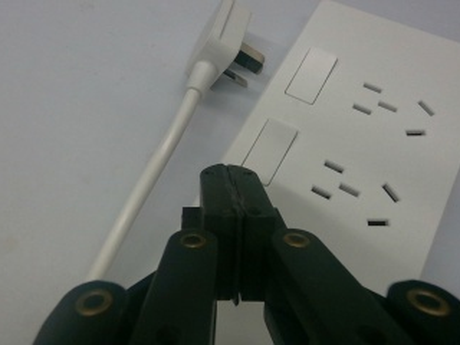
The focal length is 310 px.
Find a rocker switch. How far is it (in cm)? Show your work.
Position in the image: (268, 147)
Endpoints: (253, 142), (283, 159)
Apparent span = √((283 − 253)² + (159 − 142)²) = 34 px
Real span ≈ 1.5 cm
Distance = focal length × real span / apparent span = 310 × 1.5 / 34 = 13.7 cm
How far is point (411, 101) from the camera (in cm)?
13.5
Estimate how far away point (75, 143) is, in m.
0.172
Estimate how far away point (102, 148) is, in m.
0.169
